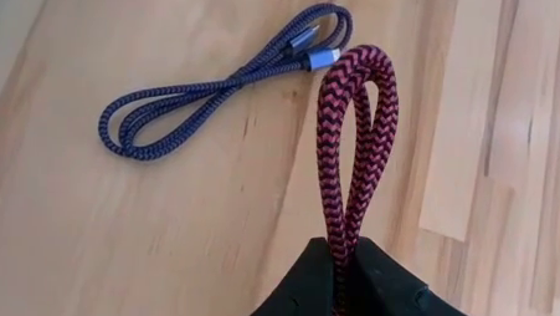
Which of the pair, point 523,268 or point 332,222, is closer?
point 332,222

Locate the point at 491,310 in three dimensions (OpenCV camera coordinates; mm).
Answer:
(145, 104, 260)

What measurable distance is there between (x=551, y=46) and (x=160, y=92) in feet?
1.050

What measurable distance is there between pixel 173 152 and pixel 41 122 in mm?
58

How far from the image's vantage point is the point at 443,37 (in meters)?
0.284

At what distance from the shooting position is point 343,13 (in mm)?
245

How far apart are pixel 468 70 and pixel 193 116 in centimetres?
20.3

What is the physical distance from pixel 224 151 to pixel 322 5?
105 mm

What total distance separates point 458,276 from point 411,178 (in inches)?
2.90

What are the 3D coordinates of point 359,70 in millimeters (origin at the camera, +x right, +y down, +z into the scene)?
(17, -19, 86)

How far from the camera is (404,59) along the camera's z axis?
0.268 meters

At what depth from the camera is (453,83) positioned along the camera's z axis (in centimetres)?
28.0

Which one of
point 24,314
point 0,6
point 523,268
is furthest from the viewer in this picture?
point 523,268

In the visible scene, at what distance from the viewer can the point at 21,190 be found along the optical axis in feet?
0.589

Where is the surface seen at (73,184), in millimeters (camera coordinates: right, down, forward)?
(-93, 12, 187)

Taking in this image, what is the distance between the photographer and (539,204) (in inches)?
11.55

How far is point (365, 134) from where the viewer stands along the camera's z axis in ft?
0.322

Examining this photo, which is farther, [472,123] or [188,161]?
[472,123]

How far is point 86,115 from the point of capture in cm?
19.4

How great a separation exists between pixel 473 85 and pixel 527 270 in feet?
0.464

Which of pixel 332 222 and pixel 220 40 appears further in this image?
pixel 220 40

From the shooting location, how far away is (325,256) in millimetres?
90

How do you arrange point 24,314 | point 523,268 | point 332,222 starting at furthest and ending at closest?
point 523,268, point 24,314, point 332,222
